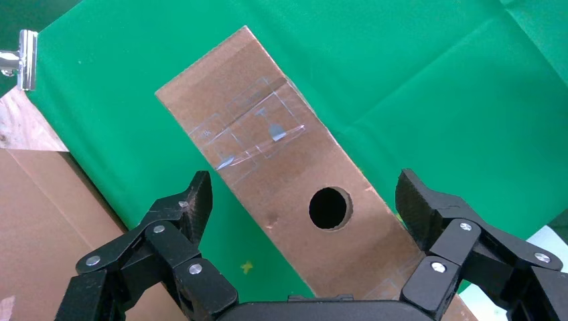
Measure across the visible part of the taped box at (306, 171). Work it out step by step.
Actual size ~ 5.2 cm
Edge pixels: (251, 215), (339, 146)
Size in pixels = sqrt((339 - 251)**2 + (215 - 146)**2) = 112 px
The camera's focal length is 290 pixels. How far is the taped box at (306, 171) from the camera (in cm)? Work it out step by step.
Depth = focal length * actual size / size in pixels = 290 * 5.2 / 112 = 13.5 cm
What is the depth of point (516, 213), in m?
0.404
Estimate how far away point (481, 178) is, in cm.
39.7
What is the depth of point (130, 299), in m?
0.101
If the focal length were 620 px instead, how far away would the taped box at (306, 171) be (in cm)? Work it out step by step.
Depth = focal length * actual size / size in pixels = 620 * 5.2 / 112 = 28.8 cm
